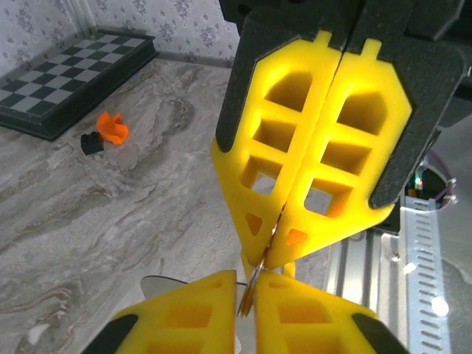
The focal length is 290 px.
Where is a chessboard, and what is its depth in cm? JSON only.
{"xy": [43, 102], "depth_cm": 53.5}
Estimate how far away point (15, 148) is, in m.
0.517
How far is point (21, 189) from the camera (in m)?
0.453
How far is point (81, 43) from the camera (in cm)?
70.2
